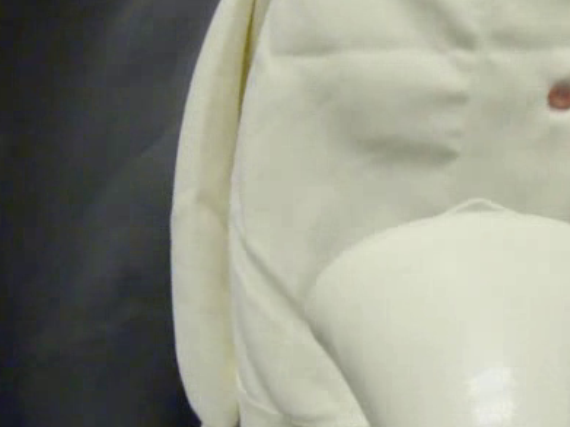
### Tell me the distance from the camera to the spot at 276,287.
Around 0.263 metres

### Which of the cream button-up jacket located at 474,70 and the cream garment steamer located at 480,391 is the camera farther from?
The cream button-up jacket

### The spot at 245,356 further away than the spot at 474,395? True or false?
True

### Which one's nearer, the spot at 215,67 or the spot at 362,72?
The spot at 362,72

